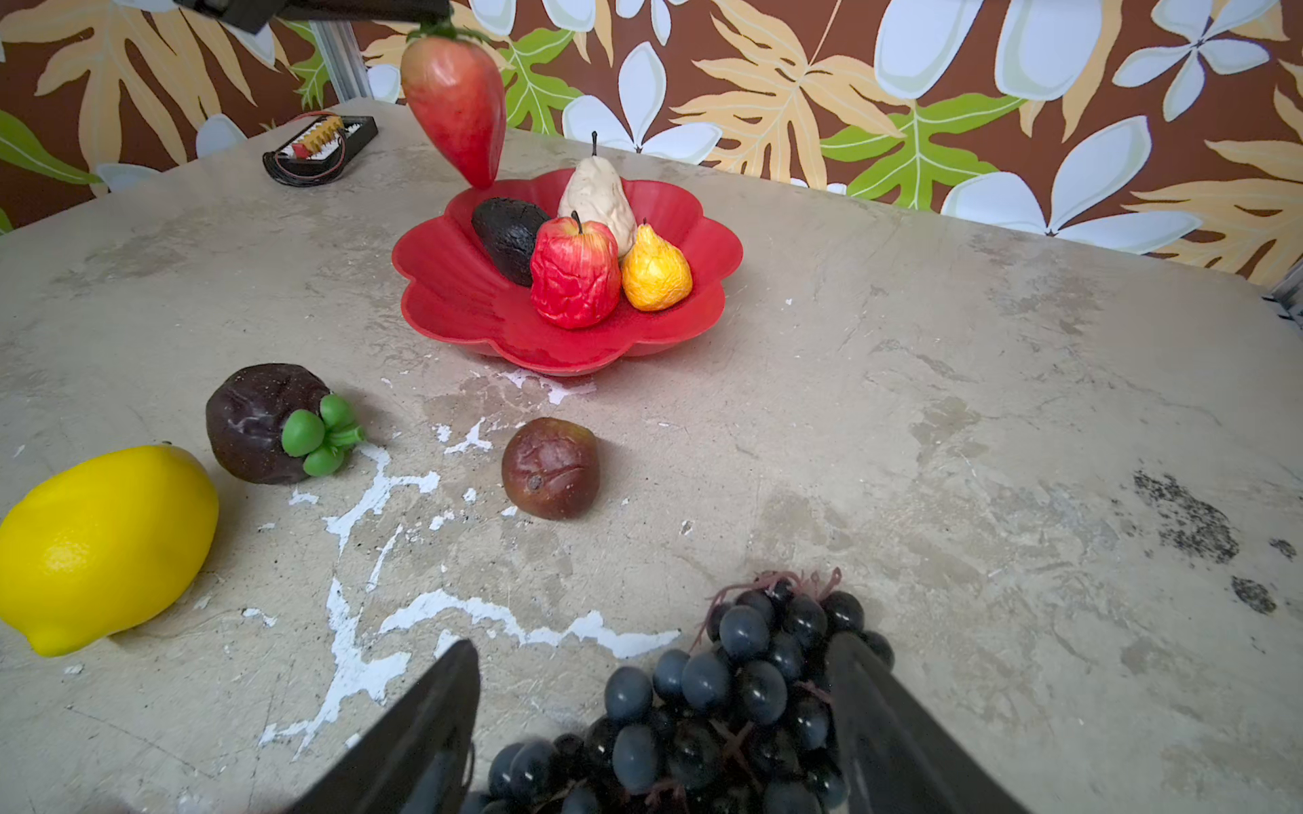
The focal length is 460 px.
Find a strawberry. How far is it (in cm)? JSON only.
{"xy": [455, 106], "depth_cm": 24.7}
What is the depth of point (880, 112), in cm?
50.5
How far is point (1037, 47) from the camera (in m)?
0.43
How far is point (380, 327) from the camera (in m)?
0.35
